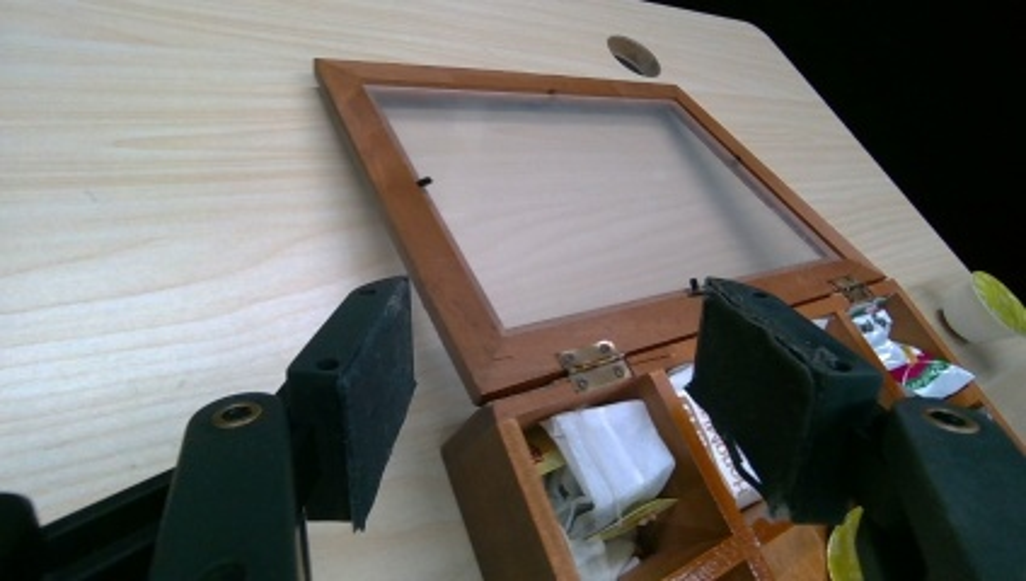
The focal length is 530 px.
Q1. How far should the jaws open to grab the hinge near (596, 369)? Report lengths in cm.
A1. Approximately 1.4 centimetres.

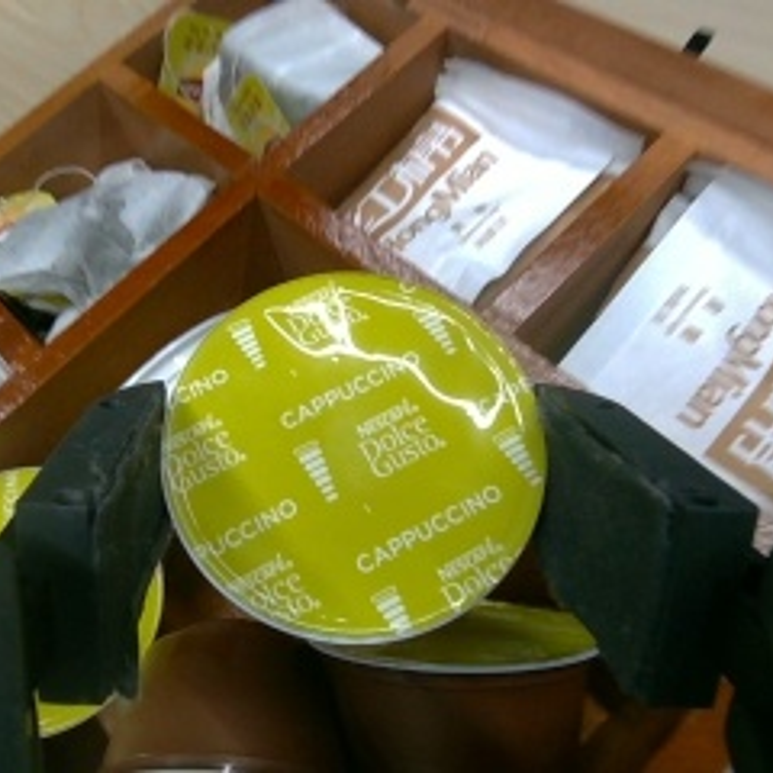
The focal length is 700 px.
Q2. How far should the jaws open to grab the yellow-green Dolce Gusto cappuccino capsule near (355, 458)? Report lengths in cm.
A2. Approximately 4.6 centimetres.

